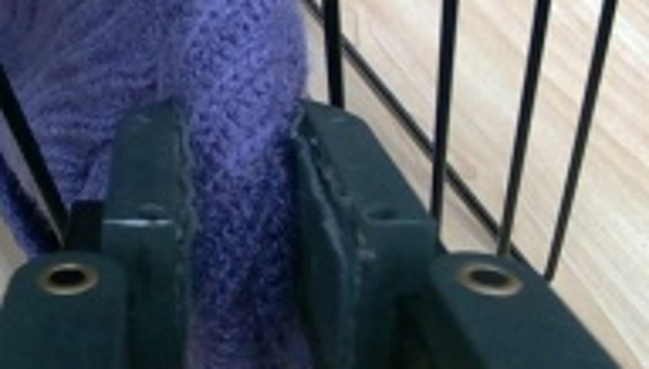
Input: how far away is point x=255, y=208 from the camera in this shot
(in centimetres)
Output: 9.4 centimeters or so.
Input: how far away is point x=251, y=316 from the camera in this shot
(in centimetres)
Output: 9.5 centimeters or so.
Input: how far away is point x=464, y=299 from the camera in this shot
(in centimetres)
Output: 7.0 centimeters or so.
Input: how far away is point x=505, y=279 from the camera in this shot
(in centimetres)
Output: 7.5 centimeters or so.
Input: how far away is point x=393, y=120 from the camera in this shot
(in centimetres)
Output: 31.8 centimeters or so.
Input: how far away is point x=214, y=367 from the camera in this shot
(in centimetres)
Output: 9.6 centimeters or so.
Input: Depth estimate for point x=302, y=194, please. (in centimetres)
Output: Around 9.3 centimeters.
